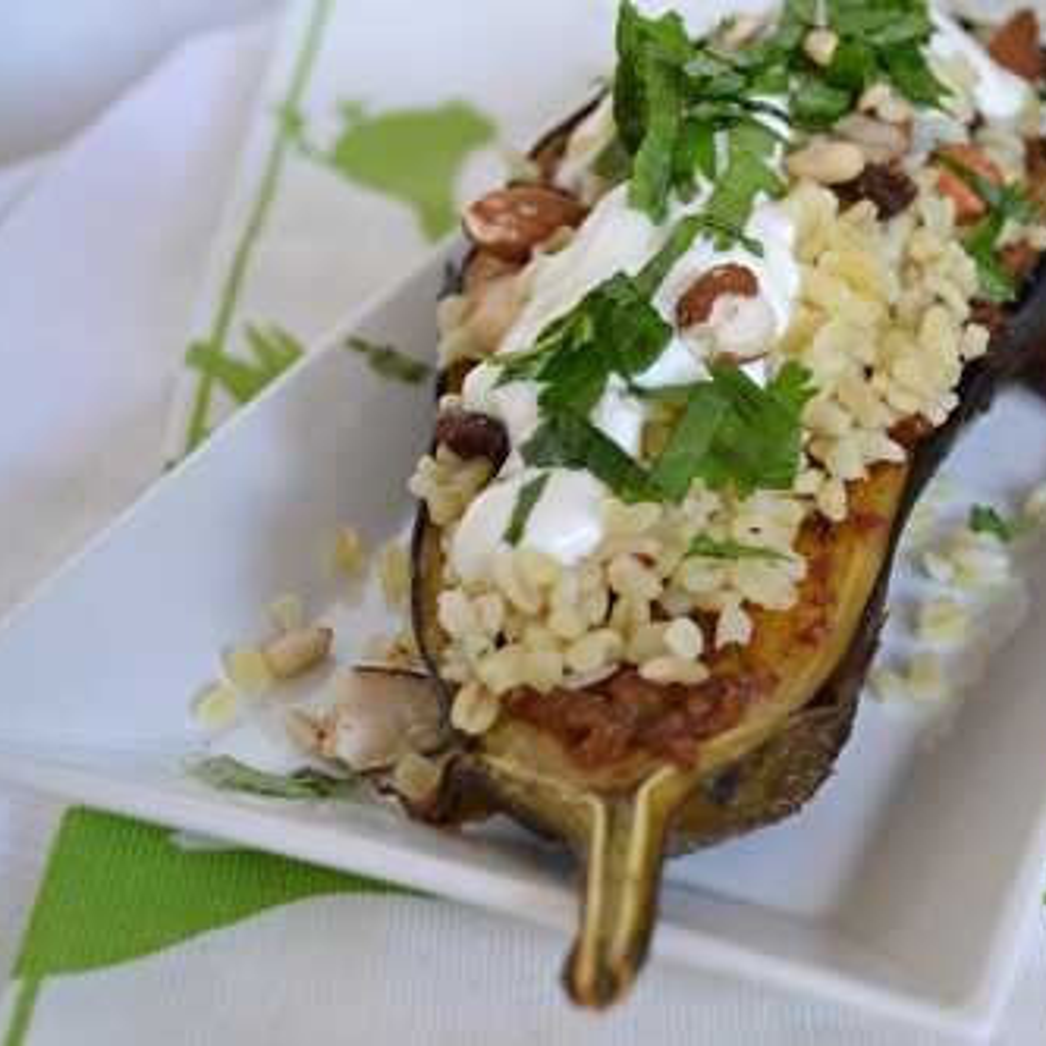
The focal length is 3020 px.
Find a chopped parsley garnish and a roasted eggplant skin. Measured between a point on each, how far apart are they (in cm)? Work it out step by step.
Chopped parsley garnish: pixel (698, 441), depth ≈ 48.3 cm
Roasted eggplant skin: pixel (837, 702), depth ≈ 47.4 cm
Offset across the image ≈ 4.7 cm
Depth offset = 48.3 - 47.4 = 0.9 cm
Distance = sqrt(offset across the image^2 + depth offset^2) = sqrt(4.7^2 + 0.9^2) = 4.8 cm
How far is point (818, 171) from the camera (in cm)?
54.0
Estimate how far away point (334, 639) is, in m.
0.527
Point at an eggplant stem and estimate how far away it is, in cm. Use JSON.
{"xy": [620, 890], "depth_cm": 42.8}
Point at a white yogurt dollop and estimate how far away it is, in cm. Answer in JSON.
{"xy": [541, 529], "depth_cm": 47.4}
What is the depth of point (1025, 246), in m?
0.574
